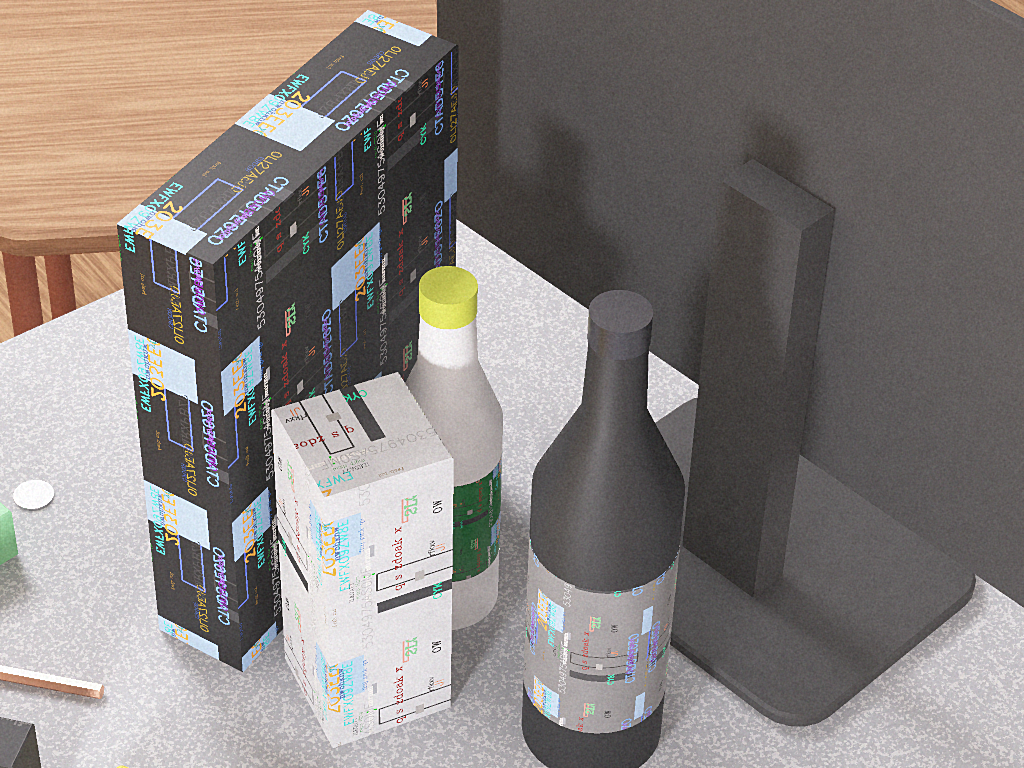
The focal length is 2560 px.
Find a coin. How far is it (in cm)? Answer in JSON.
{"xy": [33, 495], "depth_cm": 150.6}
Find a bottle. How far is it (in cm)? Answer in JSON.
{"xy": [603, 560], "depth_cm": 124.8}
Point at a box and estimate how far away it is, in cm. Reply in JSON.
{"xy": [365, 556], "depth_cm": 128.6}
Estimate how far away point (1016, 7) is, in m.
3.344
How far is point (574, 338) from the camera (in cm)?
162.1
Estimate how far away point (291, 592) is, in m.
1.362
